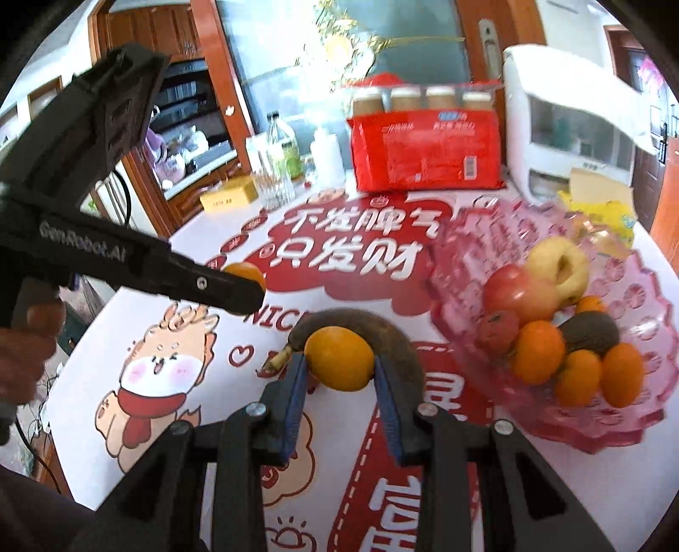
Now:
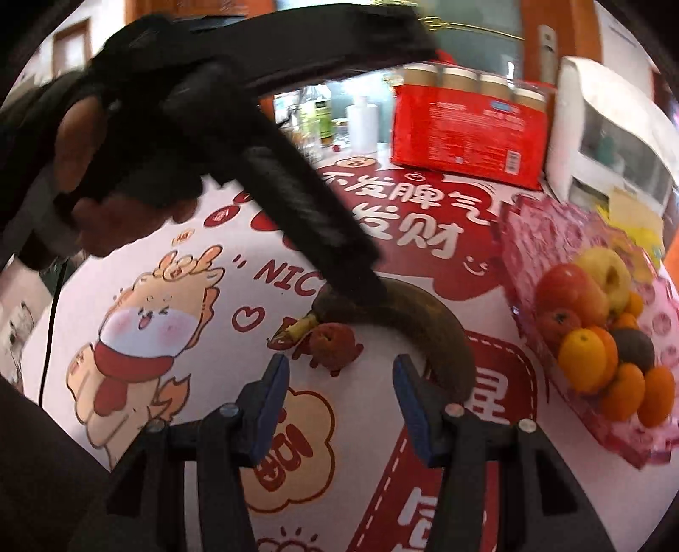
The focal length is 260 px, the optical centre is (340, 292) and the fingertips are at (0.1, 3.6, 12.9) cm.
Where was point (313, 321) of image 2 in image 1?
[289, 352]
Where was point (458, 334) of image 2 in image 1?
[404, 348]
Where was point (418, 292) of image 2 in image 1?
[371, 317]
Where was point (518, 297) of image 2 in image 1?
[457, 307]
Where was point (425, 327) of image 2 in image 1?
[378, 347]
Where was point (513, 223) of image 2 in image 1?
[455, 237]
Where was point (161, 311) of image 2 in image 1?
[171, 357]
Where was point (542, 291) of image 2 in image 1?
[485, 295]
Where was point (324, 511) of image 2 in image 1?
[309, 502]
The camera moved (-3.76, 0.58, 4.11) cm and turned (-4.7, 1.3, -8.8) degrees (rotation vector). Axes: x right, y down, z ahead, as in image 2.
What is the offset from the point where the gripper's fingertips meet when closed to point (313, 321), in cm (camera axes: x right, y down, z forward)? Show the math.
In image 1: (289, 352)
Lens distortion: small
Corrected for the turn = (289, 352) rotated by (4.7, -1.3, 8.8) degrees = (277, 321)
Disparity in x = 277 - 313 = -36 px
Pixels from centre = 277 - 340 = -63 px
Depth = (focal length * move right - pixels from centre * move ahead) / disparity = (260 * (-3.76) - (-63) * 4.11) / (-36) = (-977.6 - (-258.93)) / (-36) = -718.67 / (-36) = 20.0 cm
Right of the camera = (x - centre x) * depth / focal length = (313 - 340) * 20.0 / 260 = -2.1 cm
Down from the camera = (y - centre y) * depth / focal length = (321 - 292) * 20.0 / 260 = 2.2 cm
Offset = (right, down, depth) - fingertips = (-2.1, 2.2, 20.0) - (0.1, 3.6, 12.9) = (-2.2, -1.4, 7.1) cm
Is that point where the fingertips would close? no
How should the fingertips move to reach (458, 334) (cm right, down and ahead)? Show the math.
In image 1: (404, 348)
Lens distortion: too large to triangulate
Depth ≈ 15.4 cm
Right of the camera ≈ 7.6 cm
Down from the camera ≈ 2.7 cm
Offset = (right, down, depth) - fingertips = (7.6, 2.7, 15.4) - (0.1, 3.6, 12.9) = (7.5, -0.9, 2.5) cm
Is that point where the fingertips would close? no
